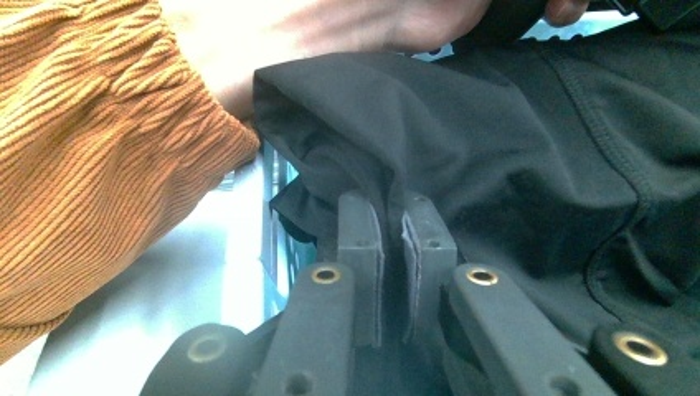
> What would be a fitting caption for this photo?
A gripper pinches a piece of dark fabric while a person's arm reaches in beside it.
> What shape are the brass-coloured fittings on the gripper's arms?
They are round, like small rings.
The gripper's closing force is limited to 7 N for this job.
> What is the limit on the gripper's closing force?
7 N
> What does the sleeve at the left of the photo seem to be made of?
Ribbed fabric, like corduroy
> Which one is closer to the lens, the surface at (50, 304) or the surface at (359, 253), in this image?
the surface at (359, 253)
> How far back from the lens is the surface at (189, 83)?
about 4.8 inches
